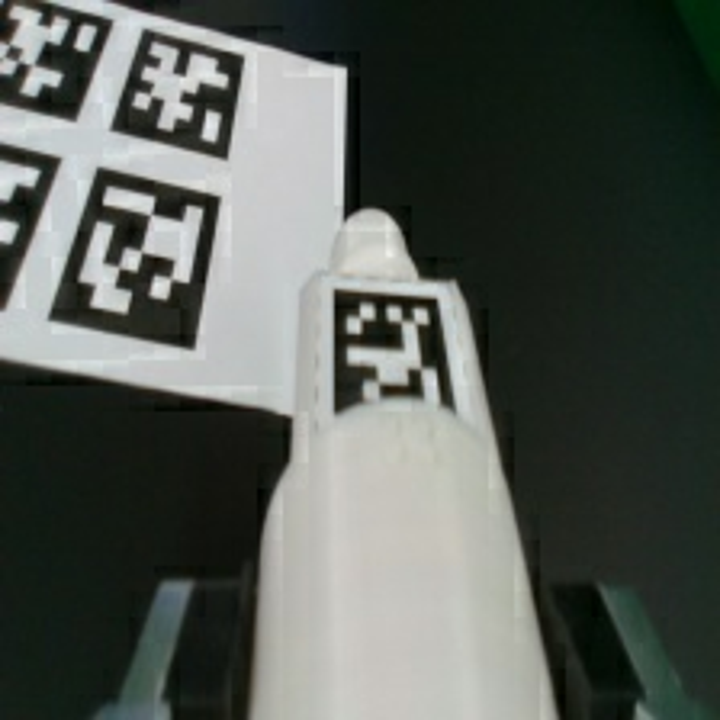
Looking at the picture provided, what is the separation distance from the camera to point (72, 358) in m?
0.164

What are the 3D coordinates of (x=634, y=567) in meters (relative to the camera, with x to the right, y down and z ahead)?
(0.092, 0.041, 0.174)

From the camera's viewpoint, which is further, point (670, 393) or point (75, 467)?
point (670, 393)

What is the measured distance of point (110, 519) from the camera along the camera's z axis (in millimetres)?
146

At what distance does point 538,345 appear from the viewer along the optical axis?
20.8 centimetres

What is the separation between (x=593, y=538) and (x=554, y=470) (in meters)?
0.018

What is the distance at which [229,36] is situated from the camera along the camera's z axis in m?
0.252

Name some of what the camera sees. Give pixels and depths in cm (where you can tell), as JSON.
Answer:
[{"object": "short cylinder leg", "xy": [393, 451]}, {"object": "marker board", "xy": [130, 194], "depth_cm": 19.7}]

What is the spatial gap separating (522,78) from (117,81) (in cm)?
21.2

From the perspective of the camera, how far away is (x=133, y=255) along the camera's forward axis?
185 millimetres

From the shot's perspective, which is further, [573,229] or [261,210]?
[573,229]

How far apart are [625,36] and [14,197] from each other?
354 millimetres

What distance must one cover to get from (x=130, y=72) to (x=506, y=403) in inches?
7.07

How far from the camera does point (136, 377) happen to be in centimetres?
16.6

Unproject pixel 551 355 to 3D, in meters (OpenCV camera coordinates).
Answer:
(0.076, 0.000, 0.207)

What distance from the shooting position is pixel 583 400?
0.201 metres

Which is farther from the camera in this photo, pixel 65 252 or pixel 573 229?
pixel 573 229

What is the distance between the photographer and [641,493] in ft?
0.615
